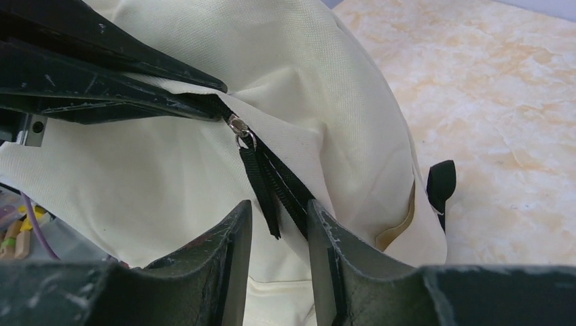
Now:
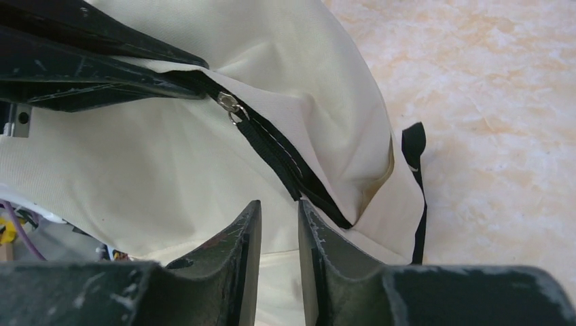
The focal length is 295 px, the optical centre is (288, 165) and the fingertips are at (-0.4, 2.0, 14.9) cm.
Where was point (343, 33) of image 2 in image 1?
[369, 65]
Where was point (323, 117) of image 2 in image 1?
[338, 156]
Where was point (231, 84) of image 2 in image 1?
[244, 110]
